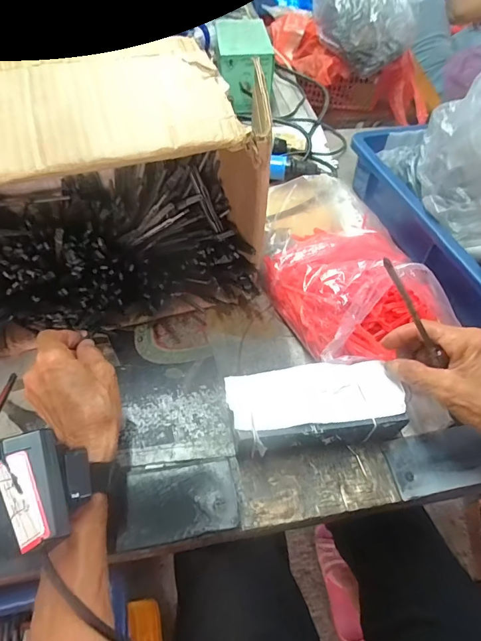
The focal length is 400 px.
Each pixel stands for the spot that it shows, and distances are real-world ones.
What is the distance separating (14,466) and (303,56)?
893mm

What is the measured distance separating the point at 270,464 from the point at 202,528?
80mm

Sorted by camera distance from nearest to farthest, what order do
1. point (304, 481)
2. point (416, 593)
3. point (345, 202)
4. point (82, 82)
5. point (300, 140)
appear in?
point (82, 82) → point (304, 481) → point (416, 593) → point (345, 202) → point (300, 140)

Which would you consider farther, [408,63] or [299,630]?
[408,63]

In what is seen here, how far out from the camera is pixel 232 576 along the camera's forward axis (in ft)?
1.152

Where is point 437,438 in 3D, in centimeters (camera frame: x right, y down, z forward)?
(18.4, 11.1, 37.0)

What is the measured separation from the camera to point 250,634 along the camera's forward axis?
13.17 inches

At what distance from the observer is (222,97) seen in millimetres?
297

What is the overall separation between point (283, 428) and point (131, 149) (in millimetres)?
242

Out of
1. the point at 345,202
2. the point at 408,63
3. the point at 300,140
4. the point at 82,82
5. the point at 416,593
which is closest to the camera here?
the point at 82,82

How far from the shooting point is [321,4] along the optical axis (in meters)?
0.783

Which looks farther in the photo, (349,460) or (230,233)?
(230,233)

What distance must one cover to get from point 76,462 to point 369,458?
9.88 inches

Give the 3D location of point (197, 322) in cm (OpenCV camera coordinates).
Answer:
(-4.8, 0.2, 44.7)

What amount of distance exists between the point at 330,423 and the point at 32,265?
0.313 m

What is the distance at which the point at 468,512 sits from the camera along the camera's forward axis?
0.889 meters

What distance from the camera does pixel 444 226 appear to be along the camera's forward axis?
43.3cm

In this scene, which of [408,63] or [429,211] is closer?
[429,211]

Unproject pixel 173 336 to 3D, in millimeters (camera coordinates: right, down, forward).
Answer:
(-74, 17, 436)

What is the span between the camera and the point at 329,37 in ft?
2.602

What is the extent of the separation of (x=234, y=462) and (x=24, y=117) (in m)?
0.313

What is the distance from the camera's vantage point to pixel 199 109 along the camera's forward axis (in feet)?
0.954

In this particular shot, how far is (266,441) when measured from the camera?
12.87 inches
